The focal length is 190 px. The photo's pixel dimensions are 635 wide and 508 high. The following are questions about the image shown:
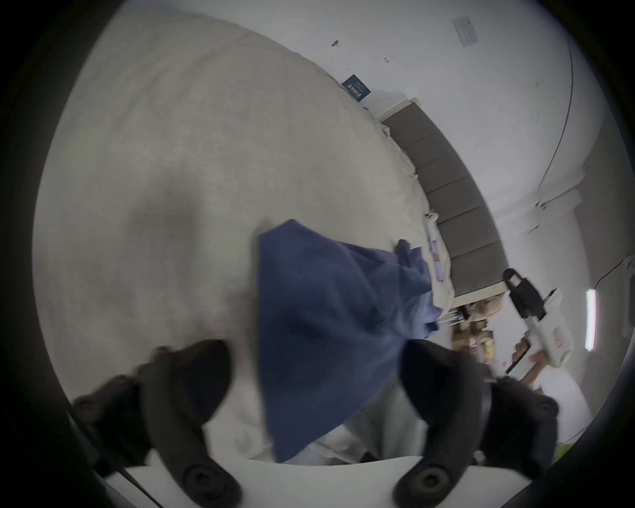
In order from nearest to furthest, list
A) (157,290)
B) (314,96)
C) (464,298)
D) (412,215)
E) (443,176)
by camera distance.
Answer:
(157,290) → (314,96) → (412,215) → (464,298) → (443,176)

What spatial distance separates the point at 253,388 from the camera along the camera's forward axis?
9.3cm

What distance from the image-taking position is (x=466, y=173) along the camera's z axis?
0.627 metres

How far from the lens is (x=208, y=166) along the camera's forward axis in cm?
11.5

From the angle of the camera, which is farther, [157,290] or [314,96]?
[314,96]

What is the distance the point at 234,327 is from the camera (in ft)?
0.327

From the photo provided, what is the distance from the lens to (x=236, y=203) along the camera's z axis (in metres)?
0.126

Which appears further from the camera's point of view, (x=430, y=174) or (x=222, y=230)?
(x=430, y=174)

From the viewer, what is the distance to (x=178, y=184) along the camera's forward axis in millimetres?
96

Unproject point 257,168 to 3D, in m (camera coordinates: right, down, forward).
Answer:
(-0.054, -0.076, 0.150)

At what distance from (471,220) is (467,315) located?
6.728 feet

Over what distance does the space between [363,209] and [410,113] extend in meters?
1.078

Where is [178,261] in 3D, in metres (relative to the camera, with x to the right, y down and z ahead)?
(-0.078, 0.004, 0.087)

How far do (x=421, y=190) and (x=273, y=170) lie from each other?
80.3cm

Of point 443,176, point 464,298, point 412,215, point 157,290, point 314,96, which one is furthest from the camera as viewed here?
point 443,176

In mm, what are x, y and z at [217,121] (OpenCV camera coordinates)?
(-93, -123, 129)

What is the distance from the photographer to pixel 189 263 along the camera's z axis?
9.1cm

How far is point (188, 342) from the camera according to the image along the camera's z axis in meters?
0.077

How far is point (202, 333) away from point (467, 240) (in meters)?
0.872

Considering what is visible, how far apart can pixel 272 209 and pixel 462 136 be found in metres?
1.992

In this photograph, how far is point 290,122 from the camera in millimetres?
213

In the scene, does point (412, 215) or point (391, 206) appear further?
point (412, 215)

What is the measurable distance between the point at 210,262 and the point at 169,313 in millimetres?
39
